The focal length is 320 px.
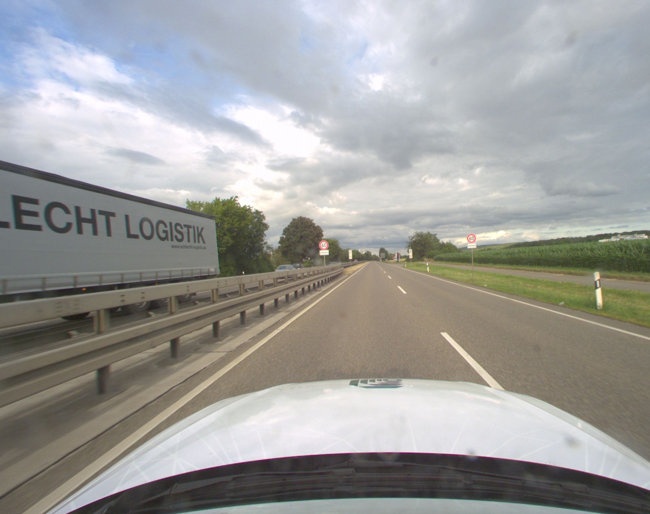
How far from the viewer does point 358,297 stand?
13.1m

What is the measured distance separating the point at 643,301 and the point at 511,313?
20.1ft

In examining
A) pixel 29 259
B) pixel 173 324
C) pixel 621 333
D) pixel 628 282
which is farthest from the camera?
pixel 628 282

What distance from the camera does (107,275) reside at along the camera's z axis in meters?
10.5

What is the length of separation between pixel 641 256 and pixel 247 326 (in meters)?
20.5

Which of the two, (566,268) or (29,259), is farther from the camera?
(566,268)

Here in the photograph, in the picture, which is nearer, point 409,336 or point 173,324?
point 173,324

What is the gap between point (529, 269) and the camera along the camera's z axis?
26.0 meters

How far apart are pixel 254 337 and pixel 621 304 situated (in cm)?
1080

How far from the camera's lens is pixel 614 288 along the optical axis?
12080mm

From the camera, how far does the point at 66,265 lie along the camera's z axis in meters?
9.31

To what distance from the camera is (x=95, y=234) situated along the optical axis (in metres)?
10.3

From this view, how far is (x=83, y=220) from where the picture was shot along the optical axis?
9.99 m

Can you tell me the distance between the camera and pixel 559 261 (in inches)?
917

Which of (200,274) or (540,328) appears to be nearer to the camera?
(540,328)

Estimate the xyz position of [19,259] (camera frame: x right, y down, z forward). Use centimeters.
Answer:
(-670, 5, 828)

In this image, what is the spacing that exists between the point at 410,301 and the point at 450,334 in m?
5.21

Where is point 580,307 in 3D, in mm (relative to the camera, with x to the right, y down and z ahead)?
(7177, 1408, 8088)

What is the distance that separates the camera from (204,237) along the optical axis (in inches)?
646

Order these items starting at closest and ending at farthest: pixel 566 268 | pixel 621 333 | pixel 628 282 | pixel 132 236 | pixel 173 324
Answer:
pixel 173 324, pixel 621 333, pixel 132 236, pixel 628 282, pixel 566 268

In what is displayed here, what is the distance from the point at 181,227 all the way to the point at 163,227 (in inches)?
46.1

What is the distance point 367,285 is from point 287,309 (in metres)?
9.02

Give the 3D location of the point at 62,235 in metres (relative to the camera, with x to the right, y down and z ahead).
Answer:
(-6.57, -0.54, 9.30)
